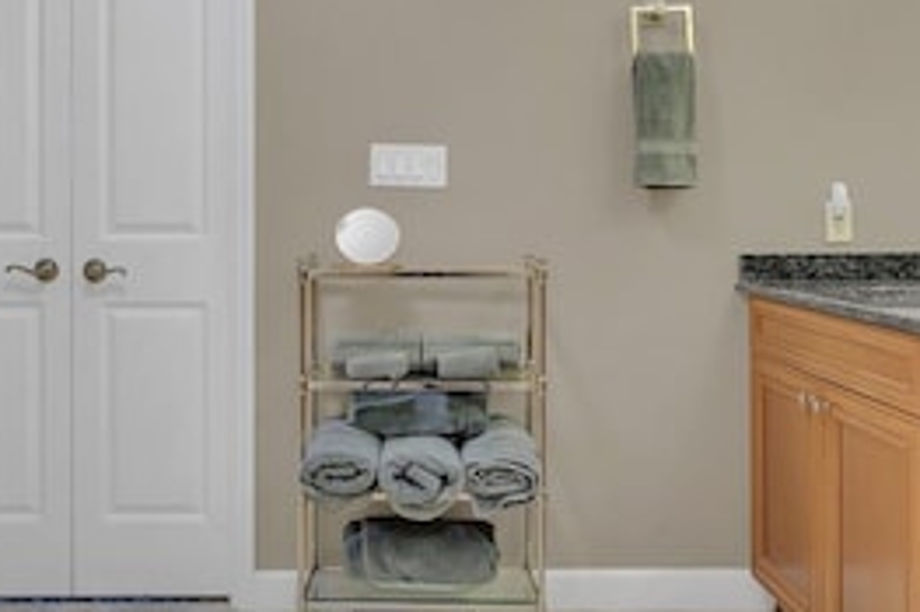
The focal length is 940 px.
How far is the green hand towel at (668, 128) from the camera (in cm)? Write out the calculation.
Edge pixels: (663, 49), (663, 190)
Physical size ≈ 38.0 cm
Apparent size = 190 - 49 = 141 px
Depth = focal length × physical size / apparent size = 940 × 38.0 / 141 = 253.3 cm
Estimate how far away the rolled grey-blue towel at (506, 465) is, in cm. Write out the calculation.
Edge pixels: (499, 420), (499, 510)
Physical size ≈ 21.8 cm
Apparent size = 510 - 420 = 90 px
Depth = focal length × physical size / apparent size = 940 × 21.8 / 90 = 227.7 cm
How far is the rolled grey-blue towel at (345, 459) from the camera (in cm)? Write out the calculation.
Edge pixels: (300, 459), (380, 459)
Physical size ≈ 19.1 cm
Apparent size = 380 - 300 = 80 px
Depth = focal length × physical size / apparent size = 940 × 19.1 / 80 = 224.4 cm
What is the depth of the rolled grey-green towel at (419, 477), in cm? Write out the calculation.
Edge pixels: (378, 477), (462, 477)
Physical size ≈ 20.1 cm
Apparent size = 462 - 378 = 84 px
Depth = focal length × physical size / apparent size = 940 × 20.1 / 84 = 224.9 cm
